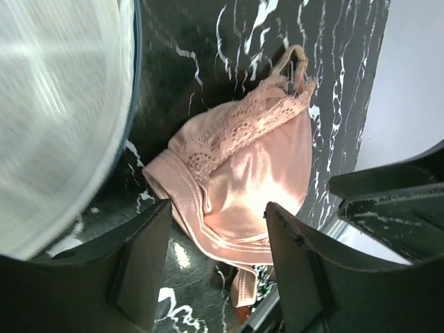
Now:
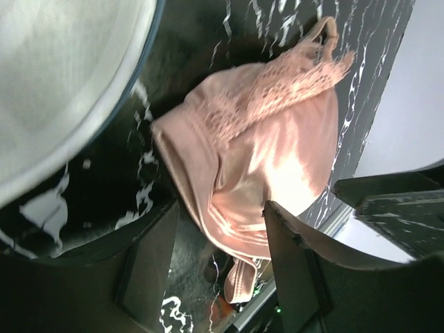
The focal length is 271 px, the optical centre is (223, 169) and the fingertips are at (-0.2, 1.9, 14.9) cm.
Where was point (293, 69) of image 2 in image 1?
[258, 108]
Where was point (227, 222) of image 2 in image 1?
[221, 237]
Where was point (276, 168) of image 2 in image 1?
[255, 189]
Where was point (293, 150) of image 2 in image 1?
[267, 173]
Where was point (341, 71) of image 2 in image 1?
[302, 102]
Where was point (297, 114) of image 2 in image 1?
[267, 143]
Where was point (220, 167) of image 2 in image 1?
[205, 196]
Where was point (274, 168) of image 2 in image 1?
[253, 189]
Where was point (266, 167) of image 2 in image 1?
[245, 190]
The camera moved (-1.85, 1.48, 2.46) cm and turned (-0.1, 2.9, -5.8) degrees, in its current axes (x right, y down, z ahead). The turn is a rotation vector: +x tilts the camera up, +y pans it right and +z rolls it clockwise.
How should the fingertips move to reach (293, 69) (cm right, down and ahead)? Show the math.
In image 1: (258, 108)
Lens distortion: small
Without the rotation = (258, 108) rotated by (0.1, -2.9, 5.8) degrees = (250, 111)
Parallax in x = 250 − 293 = -43 px
Pixels from centre = 250 − 223 = 27 px
Depth = (focal length × move right − pixels from centre × move ahead) / parallax = (271 × (-1.85) − 27 × 2.46) / (-43) = (-501.35 − 66.42) / (-43) = -567.77 / (-43) = 13.2 cm
Right of the camera = (x − centre x) × depth / focal length = (293 − 223) × 13.2 / 271 = 3.4 cm
Down from the camera = (y − centre y) × depth / focal length = (69 − 169) × 13.2 / 271 = -4.9 cm
Offset = (right, down, depth) − fingertips = (3.4, -4.9, 13.2) − (-0.2, 1.9, 14.9) = (3.6, -6.8, -1.7) cm
Between the fingers? no
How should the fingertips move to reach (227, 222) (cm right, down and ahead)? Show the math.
In image 1: (221, 237)
Lens distortion: small
Without the rotation = (221, 237) rotated by (0.1, -2.9, 5.8) degrees = (200, 235)
Parallax in x = 200 − 227 = -27 px
Pixels from centre = 200 − 223 = -23 px
Depth = (focal length × move right − pixels from centre × move ahead) / parallax = (271 × (-1.85) − (-23) × 2.46) / (-27) = (-501.35 − (-56.58)) / (-27) = -444.77 / (-27) = 16.5 cm
Right of the camera = (x − centre x) × depth / focal length = (227 − 223) × 16.5 / 271 = 0.2 cm
Down from the camera = (y − centre y) × depth / focal length = (222 − 169) × 16.5 / 271 = 3.2 cm
Offset = (right, down, depth) − fingertips = (0.2, 3.2, 16.5) − (-0.2, 1.9, 14.9) = (0.4, 1.3, 1.6) cm
Between the fingers? no
